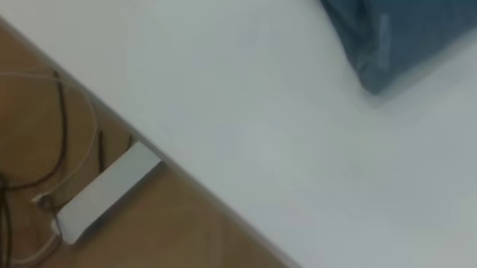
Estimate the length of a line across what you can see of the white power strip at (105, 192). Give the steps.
True size ≈ 7.3 cm
Edge pixels: (93, 179), (119, 208)
Size in pixels = √((119 − 93)² + (208 − 179)²) = 39 px
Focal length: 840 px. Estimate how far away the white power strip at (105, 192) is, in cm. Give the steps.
Depth = focal length × true size ÷ size in pixels = 840 × 7.3 ÷ 39 = 157.2 cm
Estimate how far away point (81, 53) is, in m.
0.553
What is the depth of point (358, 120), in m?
0.497
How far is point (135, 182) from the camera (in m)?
1.565
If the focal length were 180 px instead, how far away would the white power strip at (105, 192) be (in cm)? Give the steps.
Depth = focal length × true size ÷ size in pixels = 180 × 7.3 ÷ 39 = 33.7 cm
